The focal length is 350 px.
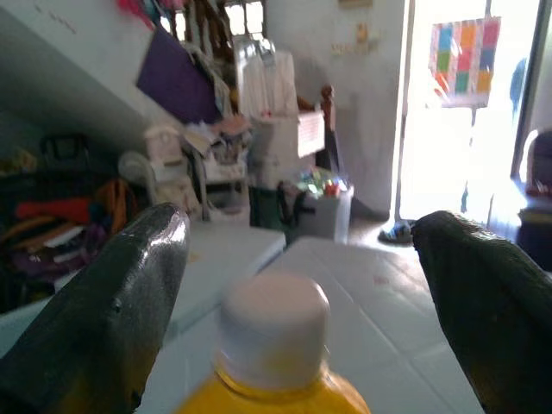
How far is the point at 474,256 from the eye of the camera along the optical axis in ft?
0.244

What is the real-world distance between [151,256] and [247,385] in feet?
0.121

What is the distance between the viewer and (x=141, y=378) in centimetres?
7.2

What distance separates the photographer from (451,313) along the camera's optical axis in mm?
83

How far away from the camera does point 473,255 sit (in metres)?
0.075

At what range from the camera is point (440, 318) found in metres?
0.089

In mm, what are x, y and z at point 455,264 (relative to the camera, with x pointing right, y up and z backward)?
(42, -14, -81)

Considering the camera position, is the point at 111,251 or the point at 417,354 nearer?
the point at 111,251

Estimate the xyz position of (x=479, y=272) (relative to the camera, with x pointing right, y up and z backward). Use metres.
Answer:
(0.042, -0.014, -0.073)

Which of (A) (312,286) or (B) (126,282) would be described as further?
(A) (312,286)

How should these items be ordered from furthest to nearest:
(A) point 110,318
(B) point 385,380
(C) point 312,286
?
(B) point 385,380 → (C) point 312,286 → (A) point 110,318

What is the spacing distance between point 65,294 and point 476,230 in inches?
3.43

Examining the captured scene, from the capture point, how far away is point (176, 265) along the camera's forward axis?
0.086 m

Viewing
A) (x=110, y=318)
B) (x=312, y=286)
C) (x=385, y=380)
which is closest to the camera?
(x=110, y=318)

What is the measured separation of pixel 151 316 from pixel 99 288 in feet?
0.049

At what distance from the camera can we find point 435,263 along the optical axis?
0.295 feet

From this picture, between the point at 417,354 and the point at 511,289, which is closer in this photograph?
the point at 511,289

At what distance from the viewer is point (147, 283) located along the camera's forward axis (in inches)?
2.76

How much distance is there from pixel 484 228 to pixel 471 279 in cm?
1.4

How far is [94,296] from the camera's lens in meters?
0.061

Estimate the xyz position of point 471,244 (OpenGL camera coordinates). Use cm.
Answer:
(4.3, -0.9, -7.7)
